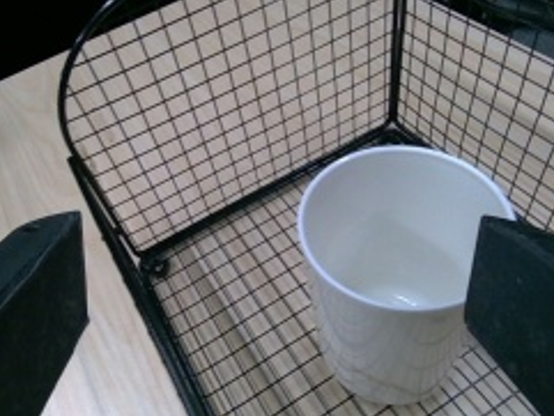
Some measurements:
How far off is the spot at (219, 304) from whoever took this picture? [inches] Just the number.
11.6

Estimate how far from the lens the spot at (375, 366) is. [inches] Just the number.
7.9

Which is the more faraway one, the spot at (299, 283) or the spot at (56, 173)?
spot at (56, 173)

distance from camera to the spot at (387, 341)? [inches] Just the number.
7.0

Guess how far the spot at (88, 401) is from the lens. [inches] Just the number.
10.4

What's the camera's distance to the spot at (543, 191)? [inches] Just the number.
12.6

